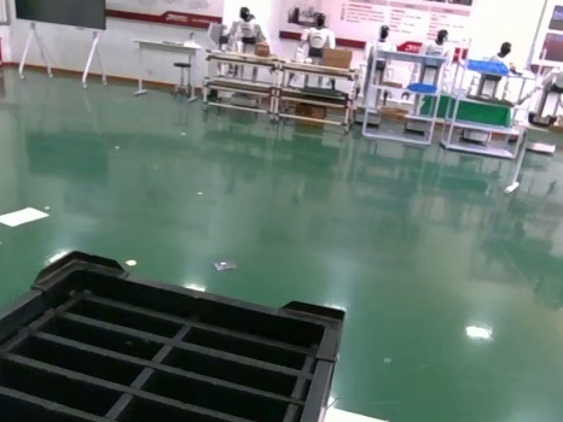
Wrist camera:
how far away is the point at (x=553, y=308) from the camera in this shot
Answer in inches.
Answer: about 97.6 in
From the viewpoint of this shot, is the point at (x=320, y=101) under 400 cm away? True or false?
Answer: false
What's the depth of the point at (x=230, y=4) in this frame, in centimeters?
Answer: about 706.7 cm
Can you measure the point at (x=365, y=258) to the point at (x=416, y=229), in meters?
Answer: about 0.789 m
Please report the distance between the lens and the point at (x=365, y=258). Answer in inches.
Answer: about 111.2 in
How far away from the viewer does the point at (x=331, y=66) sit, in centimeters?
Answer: about 631.8 cm
